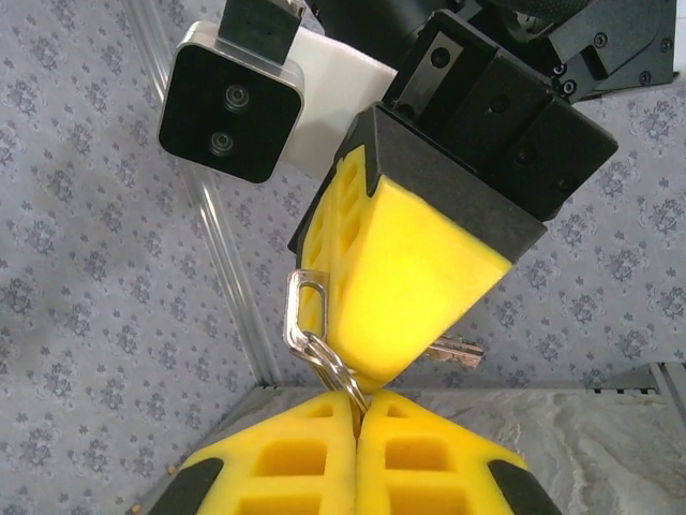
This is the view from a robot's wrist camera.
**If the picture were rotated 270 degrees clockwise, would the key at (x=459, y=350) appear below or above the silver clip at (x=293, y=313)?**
above

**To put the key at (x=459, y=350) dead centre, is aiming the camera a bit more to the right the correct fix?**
yes

